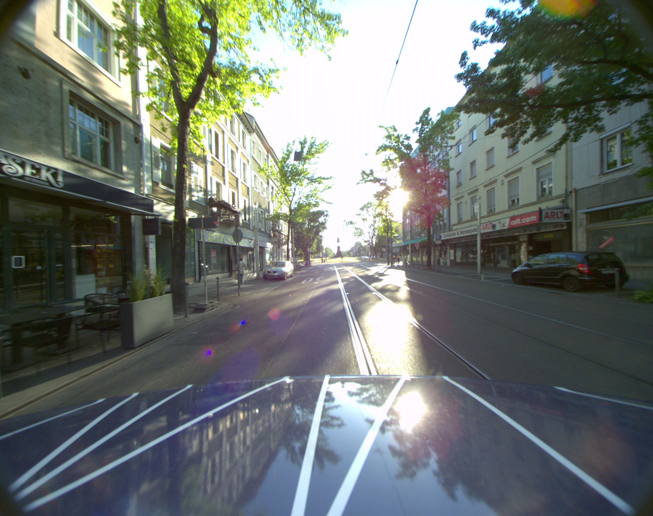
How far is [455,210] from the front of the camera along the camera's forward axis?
26859 millimetres

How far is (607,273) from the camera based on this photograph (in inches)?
335

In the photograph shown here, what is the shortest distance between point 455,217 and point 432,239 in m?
3.53

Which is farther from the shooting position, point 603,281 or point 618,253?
point 618,253

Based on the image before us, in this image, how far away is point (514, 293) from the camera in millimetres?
10245

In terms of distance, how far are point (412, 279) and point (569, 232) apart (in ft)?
30.7

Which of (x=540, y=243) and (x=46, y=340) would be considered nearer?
(x=46, y=340)

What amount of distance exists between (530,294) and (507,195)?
1253cm

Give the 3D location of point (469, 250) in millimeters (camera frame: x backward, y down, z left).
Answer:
(-24072, -1072, -14879)

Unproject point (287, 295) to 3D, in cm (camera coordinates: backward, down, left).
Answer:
(-1092, 164, 194)

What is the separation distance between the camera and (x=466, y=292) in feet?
34.0

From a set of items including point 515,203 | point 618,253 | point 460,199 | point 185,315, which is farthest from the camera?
point 460,199

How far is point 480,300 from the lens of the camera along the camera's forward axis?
8.63 m

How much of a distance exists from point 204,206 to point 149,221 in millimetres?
5419

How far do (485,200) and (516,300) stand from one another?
16.7 metres

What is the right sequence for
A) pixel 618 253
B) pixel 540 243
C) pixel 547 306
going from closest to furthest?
pixel 547 306, pixel 618 253, pixel 540 243

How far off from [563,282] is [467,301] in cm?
472

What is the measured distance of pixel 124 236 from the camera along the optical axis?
9.79 meters

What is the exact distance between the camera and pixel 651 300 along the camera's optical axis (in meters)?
6.81

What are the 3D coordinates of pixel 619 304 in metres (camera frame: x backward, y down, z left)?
(-7.42, 1.41, -9.45)

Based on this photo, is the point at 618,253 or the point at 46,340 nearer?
the point at 46,340

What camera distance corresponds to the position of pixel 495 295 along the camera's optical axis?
9657 mm

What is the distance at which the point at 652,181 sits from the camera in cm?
687
